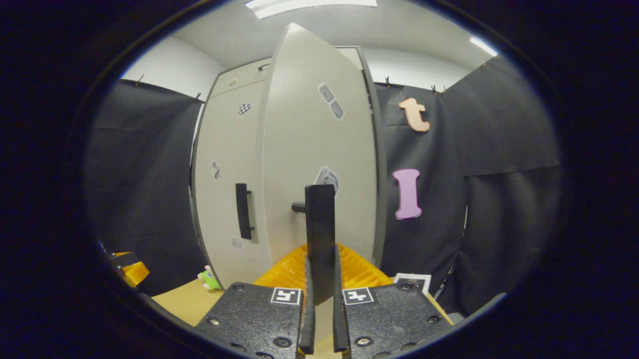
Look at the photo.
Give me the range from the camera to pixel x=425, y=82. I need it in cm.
~74.0 centimeters
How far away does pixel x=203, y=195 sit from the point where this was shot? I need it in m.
~0.359 meters
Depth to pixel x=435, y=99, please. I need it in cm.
~72.6 centimeters
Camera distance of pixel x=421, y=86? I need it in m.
~0.752 meters
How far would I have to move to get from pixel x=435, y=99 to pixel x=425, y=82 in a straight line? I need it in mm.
~196 millimeters
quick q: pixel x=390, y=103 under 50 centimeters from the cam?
No
